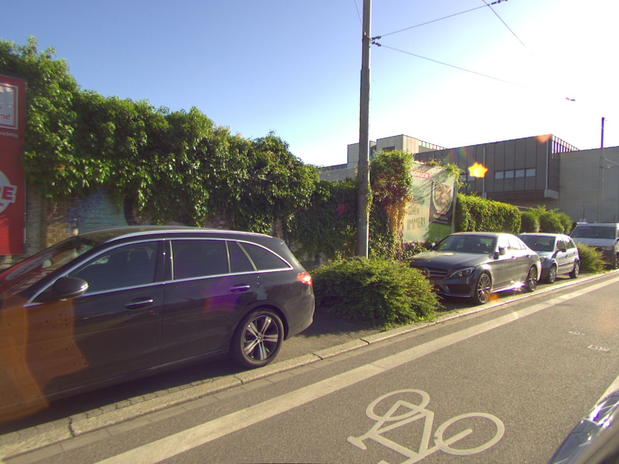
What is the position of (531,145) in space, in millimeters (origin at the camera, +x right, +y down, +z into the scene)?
(29226, -10979, 52525)

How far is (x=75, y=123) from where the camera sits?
5974 mm

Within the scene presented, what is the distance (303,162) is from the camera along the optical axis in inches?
375

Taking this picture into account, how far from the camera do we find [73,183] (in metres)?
5.83

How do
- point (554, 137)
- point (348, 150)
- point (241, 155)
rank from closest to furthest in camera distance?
point (241, 155) → point (554, 137) → point (348, 150)

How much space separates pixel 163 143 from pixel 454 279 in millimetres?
6178

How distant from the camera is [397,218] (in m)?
12.1

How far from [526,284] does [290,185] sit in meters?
6.33

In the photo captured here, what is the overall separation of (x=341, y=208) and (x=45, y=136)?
22.8 ft

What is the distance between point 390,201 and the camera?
11862mm

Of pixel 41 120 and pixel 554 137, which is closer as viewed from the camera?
pixel 41 120

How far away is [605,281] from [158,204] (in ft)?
42.7

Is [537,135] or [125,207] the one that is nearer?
[125,207]

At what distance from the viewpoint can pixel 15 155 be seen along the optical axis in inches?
217

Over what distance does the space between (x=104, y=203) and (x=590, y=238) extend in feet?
64.0

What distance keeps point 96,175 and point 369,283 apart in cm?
477

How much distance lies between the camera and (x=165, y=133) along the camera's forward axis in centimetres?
689

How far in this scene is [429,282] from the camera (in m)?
7.51

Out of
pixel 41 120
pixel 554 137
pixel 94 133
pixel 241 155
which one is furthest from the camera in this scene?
pixel 554 137

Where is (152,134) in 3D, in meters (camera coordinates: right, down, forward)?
(-2.91, -1.73, 6.90)

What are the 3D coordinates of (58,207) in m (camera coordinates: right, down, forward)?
(-4.02, -0.38, 5.90)

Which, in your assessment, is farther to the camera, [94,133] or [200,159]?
[200,159]

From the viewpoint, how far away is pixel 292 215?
30.4ft
